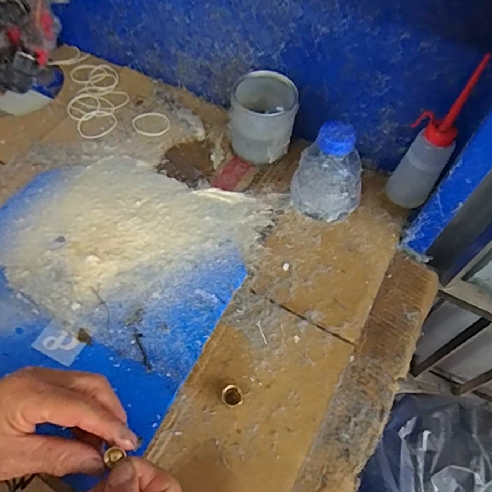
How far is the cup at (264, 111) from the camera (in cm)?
55.0
